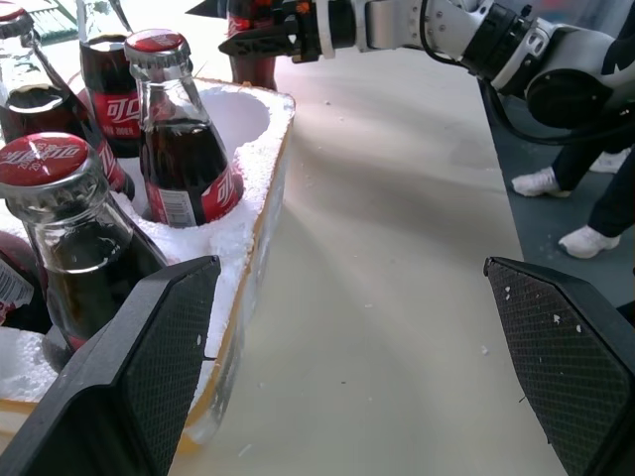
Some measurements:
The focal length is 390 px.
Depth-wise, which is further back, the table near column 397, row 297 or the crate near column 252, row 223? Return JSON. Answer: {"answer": "table"}
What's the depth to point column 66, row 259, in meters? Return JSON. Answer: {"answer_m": 0.130}
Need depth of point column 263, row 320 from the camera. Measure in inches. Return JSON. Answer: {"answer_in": 10.9}
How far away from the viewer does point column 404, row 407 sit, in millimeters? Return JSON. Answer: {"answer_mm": 249}
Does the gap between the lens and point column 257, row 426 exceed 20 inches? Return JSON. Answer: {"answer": false}
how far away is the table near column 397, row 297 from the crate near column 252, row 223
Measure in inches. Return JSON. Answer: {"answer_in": 5.6}
